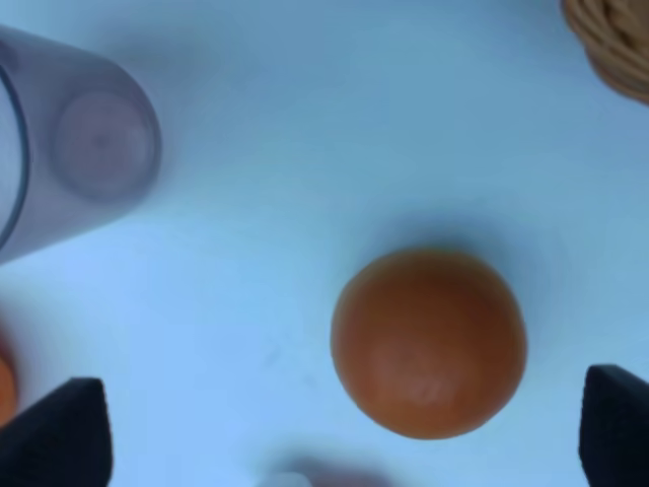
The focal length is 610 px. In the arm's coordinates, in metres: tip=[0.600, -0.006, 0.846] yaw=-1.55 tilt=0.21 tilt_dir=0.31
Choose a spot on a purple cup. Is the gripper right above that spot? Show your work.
Purple cup: at (71, 142)
Going straight down, the gripper lands at: (351, 293)
Offset right in the image ≈ -0.071 m
Offset up in the image ≈ 0.049 m
Image right, in the arm's axes = (cos(yaw), sin(yaw)) = (cos(-1.55), sin(-1.55)) = (0.021, -1.000)
Image up, in the arm's axes = (-sin(yaw), cos(yaw)) = (1.000, 0.021)
Move = offset right × image right + offset up × image up = -0.071 × (0.021, -1.000) + 0.049 × (1.000, 0.021) = (0.048, 0.072) m
Goal = tip + move = (0.600, -0.006) + (0.048, 0.072) = (0.648, 0.066) m
Distance to move = √(0.048² + 0.072²) = 0.087 m
Lined up (within 0.02 m)? 0.087 ≥ 0.02, so no
